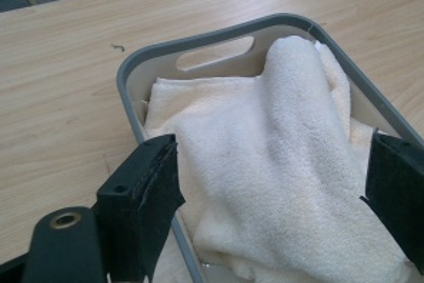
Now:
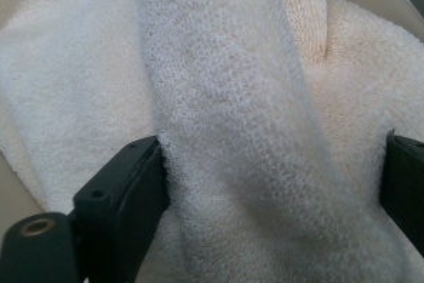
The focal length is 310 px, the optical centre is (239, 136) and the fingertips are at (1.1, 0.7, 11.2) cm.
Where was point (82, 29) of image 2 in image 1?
[228, 116]
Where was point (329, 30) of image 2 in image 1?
[351, 133]
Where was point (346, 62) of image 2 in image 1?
[359, 146]
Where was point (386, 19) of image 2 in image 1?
[376, 129]
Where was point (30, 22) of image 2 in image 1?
[196, 110]
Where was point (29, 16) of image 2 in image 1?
[195, 108]
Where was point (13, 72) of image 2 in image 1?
[193, 128]
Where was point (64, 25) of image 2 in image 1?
[217, 113]
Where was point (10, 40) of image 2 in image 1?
[189, 116]
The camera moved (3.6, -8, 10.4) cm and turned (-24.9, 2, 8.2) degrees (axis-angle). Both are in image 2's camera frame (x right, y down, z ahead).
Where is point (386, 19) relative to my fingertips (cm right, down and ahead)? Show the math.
In image 1: (376, 129)
Lens distortion: small
With the camera's turn undone = (376, 129) rotated by (24.9, -2, -8.2) degrees = (367, -37)
Disparity in y = -37 − 19 = -56 px
Pixels from centre = -37 − 136 = -173 px
Depth = (focal length × move down − pixels from centre × move ahead) / disparity = (310 × (-8) − (-173) × 10.4) / (-56) = (-2480 − (-1799.2)) / (-56) = -680.8 / (-56) = 12.2 cm
Right of the camera = (x − centre x) × depth / focal length = (386 − 239) × 12.2 / 310 = 5.8 cm
Down from the camera = (y − centre y) × depth / focal length = (19 − 136) × 12.2 / 310 = -4.6 cm
Offset = (right, down, depth) − fingertips = (5.8, -4.6, 12.2) − (1.1, 0.7, 11.2) = (4.7, -5.3, 1.0) cm
Between the fingers? no
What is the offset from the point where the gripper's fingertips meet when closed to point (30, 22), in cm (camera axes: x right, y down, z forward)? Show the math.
In image 1: (196, 110)
Lens distortion: small
With the camera's turn undone = (196, 110) rotated by (24.9, -2, -8.2) degrees = (163, -32)
Disparity in x = 163 − 30 = 133 px
Pixels from centre = 163 − 239 = -76 px
Depth = (focal length × move right − pixels from centre × move ahead) / disparity = (310 × 3.6 − (-76) × 10.4) / 133 = (1116 − (-790.4)) / 133 = 1906.4 / 133 = 14.3 cm
Right of the camera = (x − centre x) × depth / focal length = (30 − 239) × 14.3 / 310 = -9.6 cm
Down from the camera = (y − centre y) × depth / focal length = (22 − 136) × 14.3 / 310 = -5.3 cm
Offset = (right, down, depth) − fingertips = (-9.6, -5.3, 14.3) − (1.1, 0.7, 11.2) = (-10.7, -6.0, 3.1) cm
Between the fingers? no
